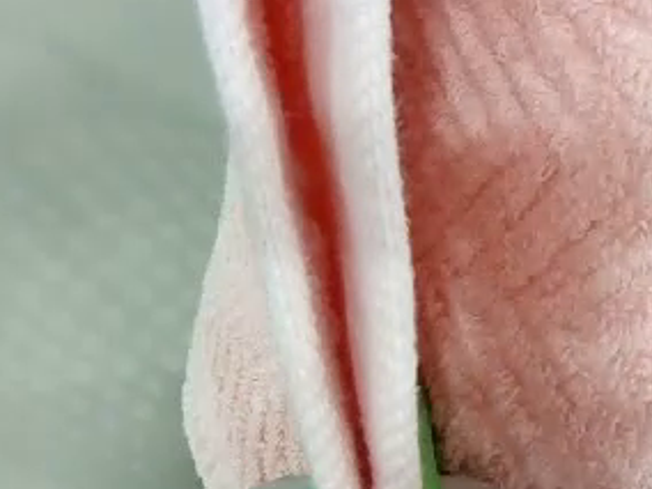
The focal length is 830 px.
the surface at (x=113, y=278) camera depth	19.8 inches
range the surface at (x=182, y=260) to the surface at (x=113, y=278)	1.8 inches
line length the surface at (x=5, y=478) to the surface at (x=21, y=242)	6.5 inches
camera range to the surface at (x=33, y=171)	18.6 inches
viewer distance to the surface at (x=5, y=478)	20.2 inches
